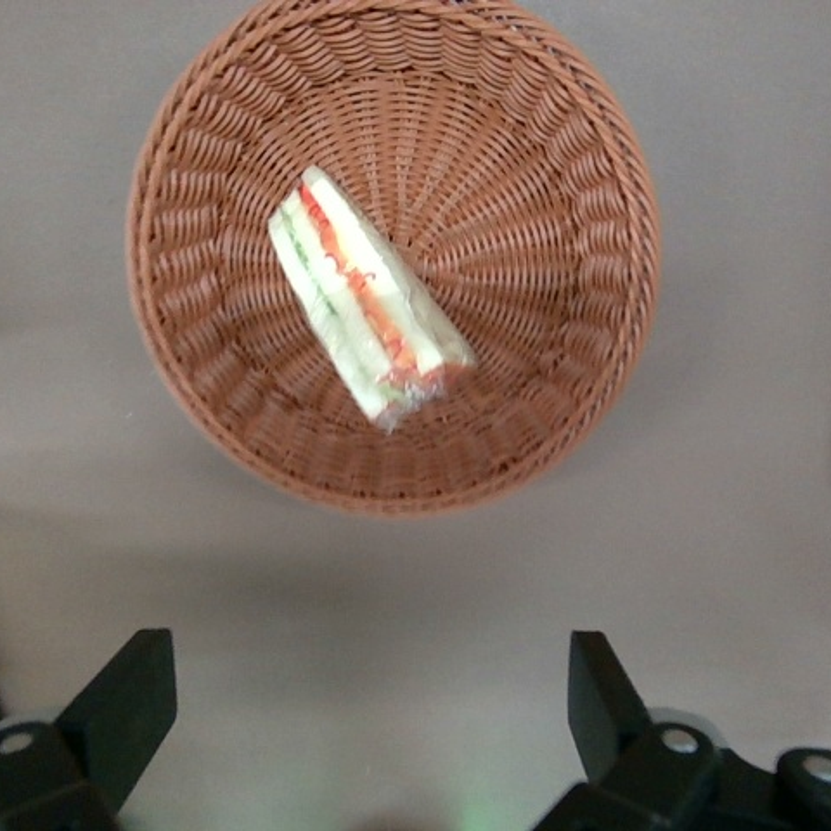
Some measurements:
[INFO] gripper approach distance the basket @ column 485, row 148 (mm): 252
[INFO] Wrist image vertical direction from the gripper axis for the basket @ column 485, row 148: up
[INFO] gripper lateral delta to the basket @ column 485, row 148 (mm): right by 47
